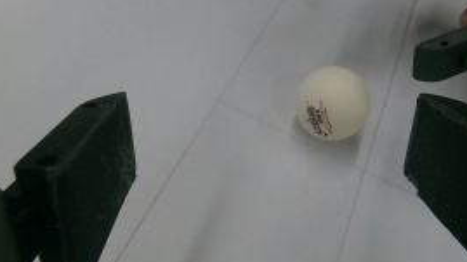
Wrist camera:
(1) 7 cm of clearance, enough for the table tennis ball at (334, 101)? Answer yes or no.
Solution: yes
